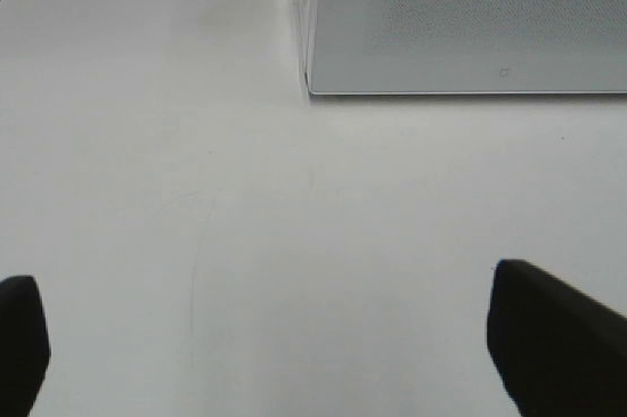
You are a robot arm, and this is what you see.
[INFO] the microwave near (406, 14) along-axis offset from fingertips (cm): 39.7
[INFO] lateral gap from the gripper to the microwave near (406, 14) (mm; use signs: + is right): 122
